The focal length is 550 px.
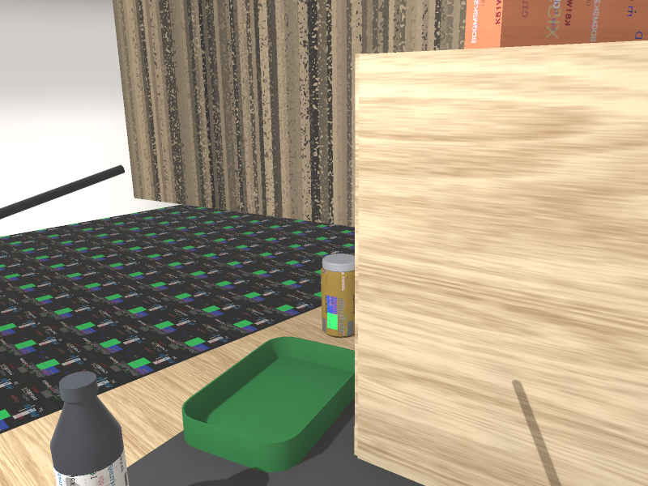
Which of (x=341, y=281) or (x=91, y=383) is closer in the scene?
(x=91, y=383)

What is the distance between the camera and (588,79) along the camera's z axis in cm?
43.1

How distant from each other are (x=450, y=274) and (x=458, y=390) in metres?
0.123

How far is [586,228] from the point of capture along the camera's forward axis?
0.458 m

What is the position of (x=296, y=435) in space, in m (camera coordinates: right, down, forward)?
(-0.031, 0.223, 0.642)

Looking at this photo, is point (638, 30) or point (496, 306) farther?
point (638, 30)

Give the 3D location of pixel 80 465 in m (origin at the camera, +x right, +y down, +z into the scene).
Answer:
(-0.207, 0.189, 0.471)

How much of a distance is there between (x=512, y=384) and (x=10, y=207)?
0.444 m

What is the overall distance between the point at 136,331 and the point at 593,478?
8.079 feet

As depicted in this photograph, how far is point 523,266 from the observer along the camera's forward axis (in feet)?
1.622

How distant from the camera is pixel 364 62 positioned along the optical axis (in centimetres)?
53.4

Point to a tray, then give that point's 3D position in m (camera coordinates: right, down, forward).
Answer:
(271, 403), at (-0.073, 0.223, 0.771)

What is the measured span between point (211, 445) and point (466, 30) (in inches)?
21.36

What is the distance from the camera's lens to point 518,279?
1.640 ft

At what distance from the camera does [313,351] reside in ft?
2.879

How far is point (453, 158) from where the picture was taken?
1.665 ft

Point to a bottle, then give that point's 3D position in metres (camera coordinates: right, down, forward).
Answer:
(87, 437), at (-0.202, 0.166, 0.473)

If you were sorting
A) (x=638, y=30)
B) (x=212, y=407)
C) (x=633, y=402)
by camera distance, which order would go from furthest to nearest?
1. (x=212, y=407)
2. (x=638, y=30)
3. (x=633, y=402)

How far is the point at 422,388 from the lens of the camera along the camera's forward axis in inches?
23.06

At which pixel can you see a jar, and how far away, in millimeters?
(338, 295), 949 millimeters
